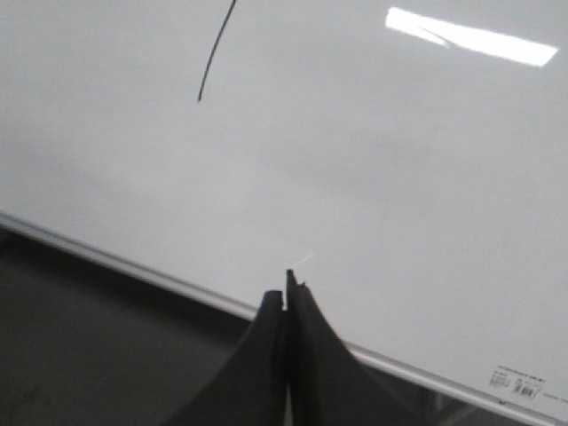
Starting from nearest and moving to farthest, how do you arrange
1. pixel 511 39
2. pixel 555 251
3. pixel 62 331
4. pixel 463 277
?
pixel 511 39 → pixel 555 251 → pixel 463 277 → pixel 62 331

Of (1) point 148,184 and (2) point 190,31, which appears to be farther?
(1) point 148,184

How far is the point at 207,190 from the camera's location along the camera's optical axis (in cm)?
48.0

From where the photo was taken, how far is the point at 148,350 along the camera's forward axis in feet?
3.825

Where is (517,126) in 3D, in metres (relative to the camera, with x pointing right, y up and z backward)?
(0.202, 0.065, -0.376)

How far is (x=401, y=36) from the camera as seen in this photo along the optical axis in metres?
0.378

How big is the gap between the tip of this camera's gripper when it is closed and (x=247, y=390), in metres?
0.047

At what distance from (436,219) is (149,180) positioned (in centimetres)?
31.0

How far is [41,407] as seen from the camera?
1.070 metres

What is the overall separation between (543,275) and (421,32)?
0.818 ft

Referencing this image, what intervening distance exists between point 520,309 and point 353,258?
6.50 inches

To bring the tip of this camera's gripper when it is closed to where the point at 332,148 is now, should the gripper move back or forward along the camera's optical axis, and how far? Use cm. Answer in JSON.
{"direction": "forward", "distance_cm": 31.1}

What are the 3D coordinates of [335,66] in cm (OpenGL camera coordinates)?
(4.9, 12.5, -40.2)

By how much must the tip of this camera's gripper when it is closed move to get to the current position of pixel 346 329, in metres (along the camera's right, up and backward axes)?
(0.070, -0.110, -0.373)

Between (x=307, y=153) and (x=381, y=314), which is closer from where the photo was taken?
(x=307, y=153)

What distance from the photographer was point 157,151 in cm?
48.1

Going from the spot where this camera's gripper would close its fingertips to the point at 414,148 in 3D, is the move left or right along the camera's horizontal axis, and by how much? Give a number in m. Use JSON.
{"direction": "right", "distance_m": 0.121}

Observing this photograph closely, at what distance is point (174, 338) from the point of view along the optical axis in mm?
1186

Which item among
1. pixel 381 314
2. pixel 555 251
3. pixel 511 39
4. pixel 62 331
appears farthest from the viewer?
pixel 62 331

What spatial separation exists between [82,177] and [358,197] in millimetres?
324

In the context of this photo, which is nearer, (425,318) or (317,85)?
(317,85)

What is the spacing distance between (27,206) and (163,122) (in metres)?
0.232

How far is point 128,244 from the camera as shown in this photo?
533 mm

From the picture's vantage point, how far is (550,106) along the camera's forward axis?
36.4cm

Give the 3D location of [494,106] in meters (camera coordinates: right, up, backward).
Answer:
(0.182, 0.082, -0.376)

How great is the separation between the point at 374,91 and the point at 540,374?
0.329m

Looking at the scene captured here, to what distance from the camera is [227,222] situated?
0.486 m
